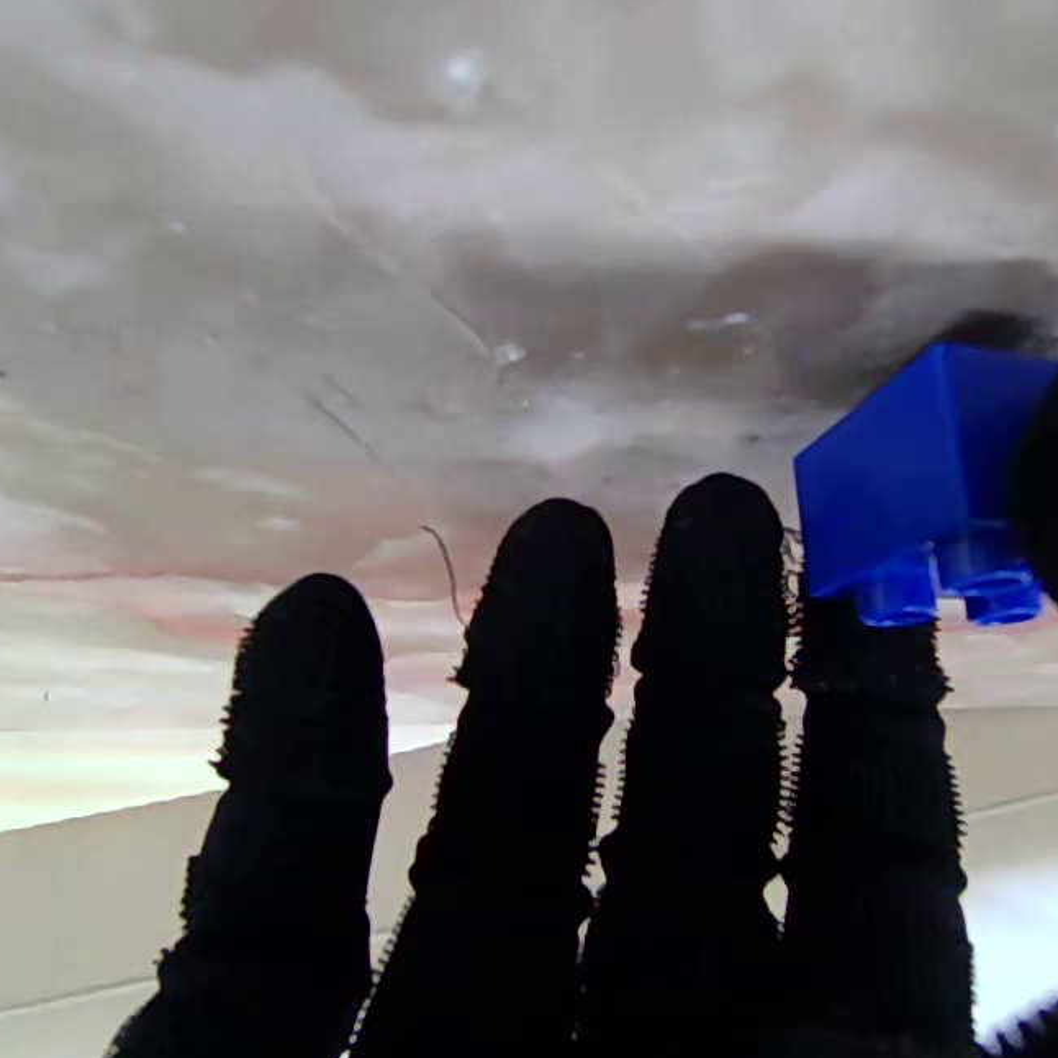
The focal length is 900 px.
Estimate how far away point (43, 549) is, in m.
0.16
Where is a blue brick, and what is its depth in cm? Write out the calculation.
Position in the image: (916, 495)
Edge pixels: (910, 624), (934, 343)
Apparent span = sqrt((934 - 910)^2 + (624 - 343)^2) = 282 px
Real span: about 3.5 cm
Depth = focal length * real span / apparent span = 900 * 3.5 / 282 = 11.2 cm
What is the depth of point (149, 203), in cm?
8.1
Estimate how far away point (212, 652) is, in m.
0.23
